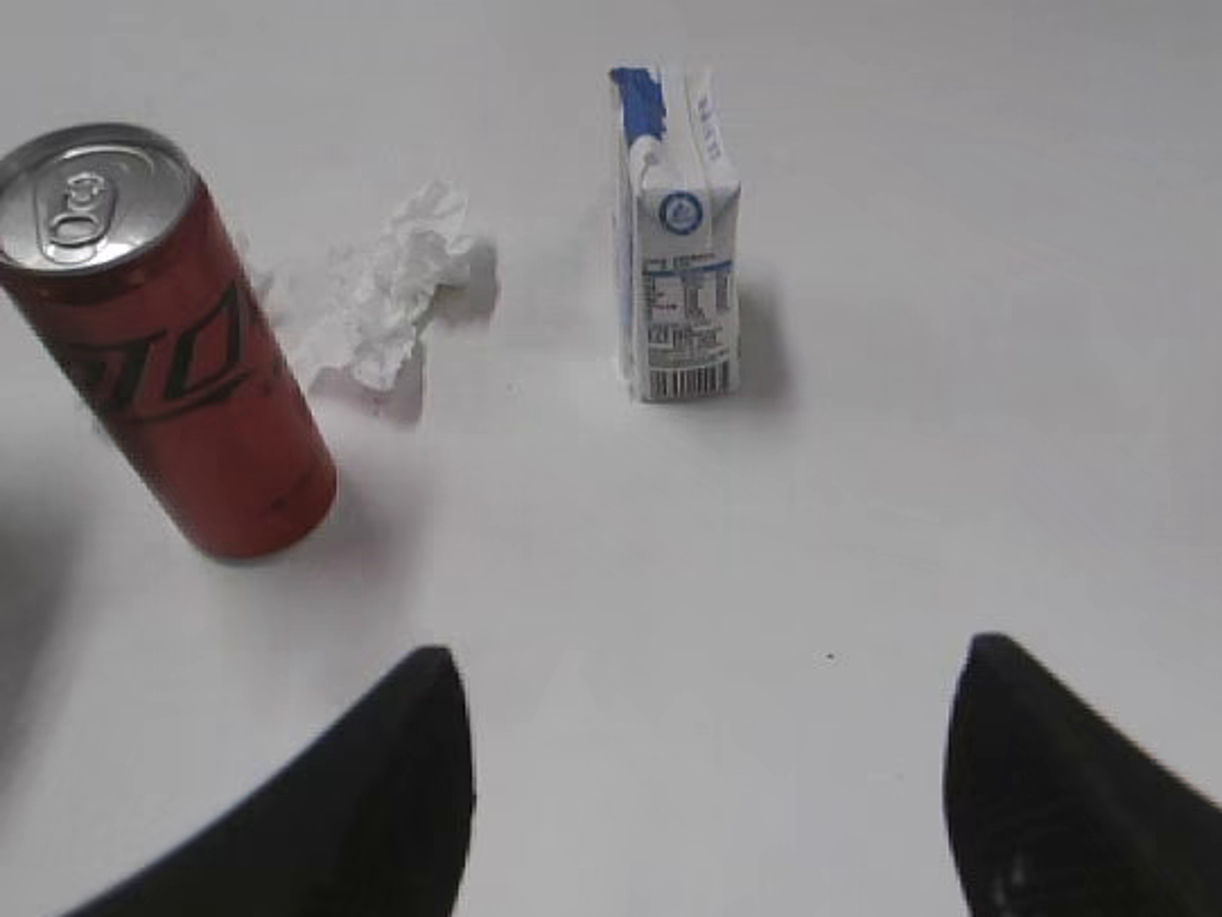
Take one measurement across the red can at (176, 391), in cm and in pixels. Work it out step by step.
Real span ≈ 14.6 cm
Opposite edges: (55, 131), (254, 559)
Span in pixels = sqrt((254 - 55)^2 + (559 - 131)^2) = 472 px
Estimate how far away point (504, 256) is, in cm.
46.3
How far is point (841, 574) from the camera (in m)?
0.39
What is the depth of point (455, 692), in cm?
11.5
